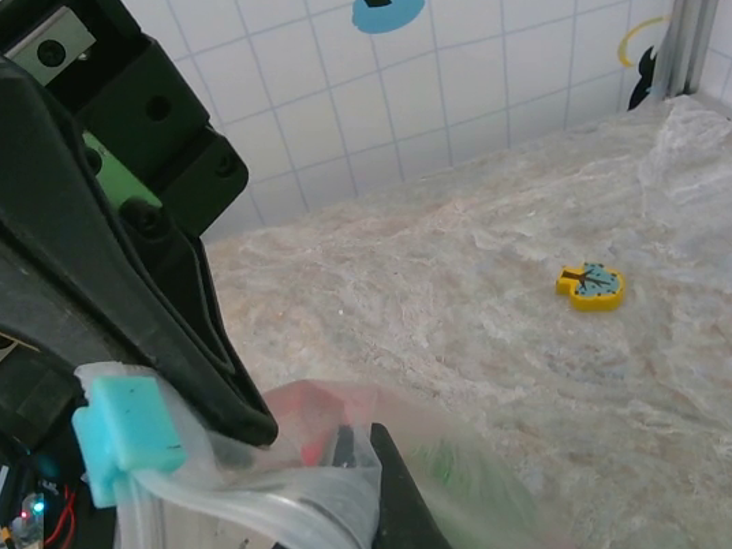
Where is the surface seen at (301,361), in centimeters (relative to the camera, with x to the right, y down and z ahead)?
(-6.1, 8.1, 50.2)

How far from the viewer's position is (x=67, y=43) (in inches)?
4.59

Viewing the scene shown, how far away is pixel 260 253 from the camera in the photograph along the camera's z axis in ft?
2.059

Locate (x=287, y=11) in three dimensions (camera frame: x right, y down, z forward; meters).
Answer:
(-0.084, -0.282, 0.561)

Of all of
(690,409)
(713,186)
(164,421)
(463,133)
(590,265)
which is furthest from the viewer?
(463,133)

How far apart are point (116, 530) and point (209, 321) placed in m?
0.389

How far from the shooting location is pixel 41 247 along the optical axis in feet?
0.283

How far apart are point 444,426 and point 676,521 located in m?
0.159

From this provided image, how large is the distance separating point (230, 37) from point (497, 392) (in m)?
0.450

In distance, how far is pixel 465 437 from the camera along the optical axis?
40.8 centimetres

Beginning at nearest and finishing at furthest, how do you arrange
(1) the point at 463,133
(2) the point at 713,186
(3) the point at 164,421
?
(3) the point at 164,421 < (2) the point at 713,186 < (1) the point at 463,133

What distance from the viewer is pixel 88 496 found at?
428mm

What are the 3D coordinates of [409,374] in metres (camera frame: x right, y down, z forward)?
(0.037, 0.087, 0.467)

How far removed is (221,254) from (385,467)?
0.595 meters

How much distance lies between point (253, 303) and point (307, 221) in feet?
0.449

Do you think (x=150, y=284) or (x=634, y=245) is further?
(x=634, y=245)

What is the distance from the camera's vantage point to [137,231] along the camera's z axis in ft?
0.407

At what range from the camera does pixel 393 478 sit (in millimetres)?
72

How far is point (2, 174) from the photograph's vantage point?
0.293 feet

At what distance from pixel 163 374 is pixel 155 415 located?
11 millimetres

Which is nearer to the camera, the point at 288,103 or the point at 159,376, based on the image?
the point at 159,376

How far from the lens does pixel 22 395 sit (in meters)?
0.371

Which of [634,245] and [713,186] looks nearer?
[634,245]
